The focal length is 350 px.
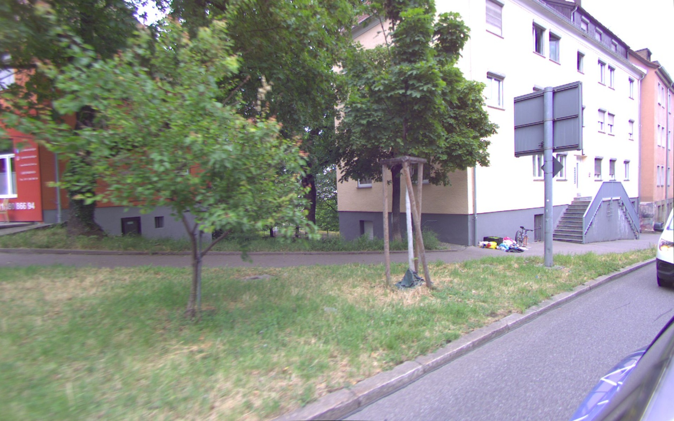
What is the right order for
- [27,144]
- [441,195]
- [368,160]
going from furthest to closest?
[441,195] → [368,160] → [27,144]

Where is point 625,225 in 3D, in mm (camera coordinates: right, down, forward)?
(15944, 1012, 18977)

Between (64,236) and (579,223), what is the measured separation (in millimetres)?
20420

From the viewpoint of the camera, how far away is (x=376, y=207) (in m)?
16.4

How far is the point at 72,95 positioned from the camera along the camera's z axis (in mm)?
2630

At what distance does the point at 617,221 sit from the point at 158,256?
21.6 meters

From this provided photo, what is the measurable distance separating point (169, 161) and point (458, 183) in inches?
443

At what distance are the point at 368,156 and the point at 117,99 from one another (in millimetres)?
7961

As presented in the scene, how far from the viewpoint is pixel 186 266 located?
7.40m

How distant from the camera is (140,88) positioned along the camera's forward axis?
283 cm

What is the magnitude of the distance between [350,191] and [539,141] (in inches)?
398

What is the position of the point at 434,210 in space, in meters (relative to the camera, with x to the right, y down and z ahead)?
(4.03, 0.14, 13.77)

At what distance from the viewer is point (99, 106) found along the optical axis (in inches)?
131

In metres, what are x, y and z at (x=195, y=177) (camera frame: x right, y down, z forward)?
(-1.25, -0.25, 3.17)

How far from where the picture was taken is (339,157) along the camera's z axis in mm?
12865

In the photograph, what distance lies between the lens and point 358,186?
1748 cm

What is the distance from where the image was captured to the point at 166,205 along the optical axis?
338cm

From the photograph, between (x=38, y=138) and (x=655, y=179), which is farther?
(x=655, y=179)

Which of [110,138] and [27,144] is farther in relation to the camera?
[110,138]

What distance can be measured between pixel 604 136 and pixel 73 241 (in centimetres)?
2602

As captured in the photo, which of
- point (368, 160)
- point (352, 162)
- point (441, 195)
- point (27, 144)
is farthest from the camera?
point (441, 195)

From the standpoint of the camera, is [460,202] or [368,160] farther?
[460,202]

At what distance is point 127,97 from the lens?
316cm
